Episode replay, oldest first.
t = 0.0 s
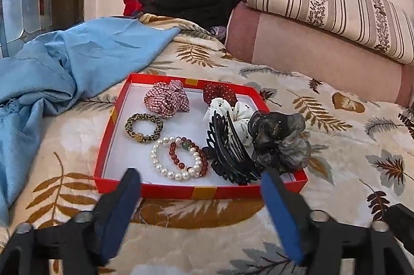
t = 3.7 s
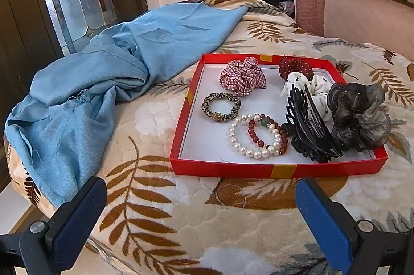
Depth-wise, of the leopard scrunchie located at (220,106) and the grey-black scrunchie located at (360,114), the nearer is the grey-black scrunchie.
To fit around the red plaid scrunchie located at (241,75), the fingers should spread seven centimetres.
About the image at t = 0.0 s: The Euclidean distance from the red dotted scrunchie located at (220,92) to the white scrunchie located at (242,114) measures six centimetres.
